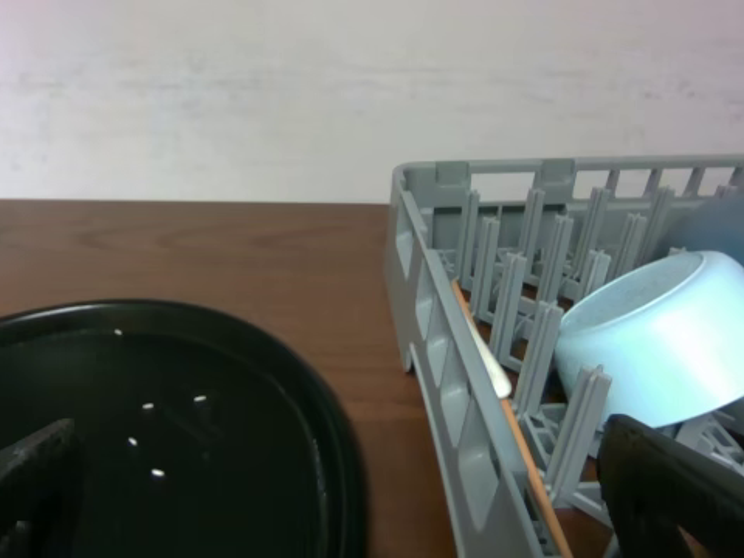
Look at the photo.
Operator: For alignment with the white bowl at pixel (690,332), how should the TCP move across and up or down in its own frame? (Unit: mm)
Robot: Right: 154mm / down: 44mm
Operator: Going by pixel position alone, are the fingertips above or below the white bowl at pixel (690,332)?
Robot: Below
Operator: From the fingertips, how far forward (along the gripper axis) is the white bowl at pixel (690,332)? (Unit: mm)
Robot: 121mm
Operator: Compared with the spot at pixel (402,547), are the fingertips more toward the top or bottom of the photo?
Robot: Top
